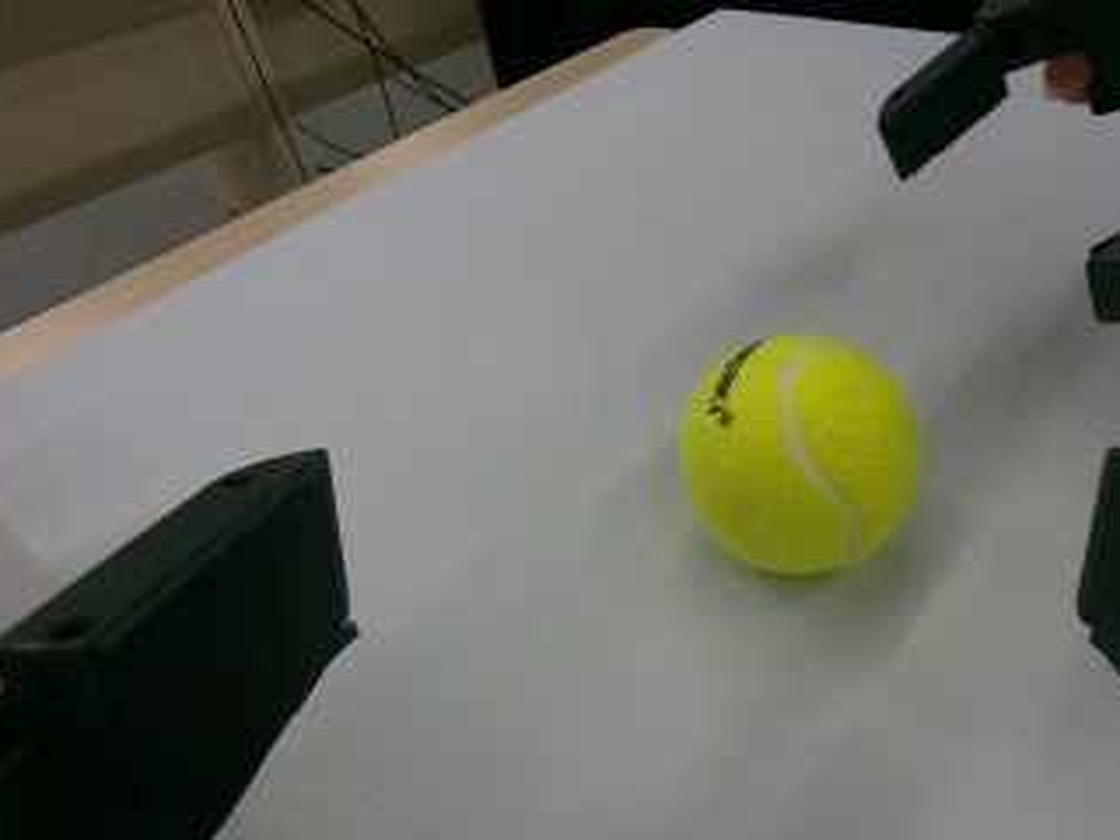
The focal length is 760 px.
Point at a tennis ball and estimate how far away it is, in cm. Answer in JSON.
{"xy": [796, 442], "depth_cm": 18.8}
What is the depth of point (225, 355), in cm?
34.7
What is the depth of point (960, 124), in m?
0.229
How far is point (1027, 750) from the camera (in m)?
0.189
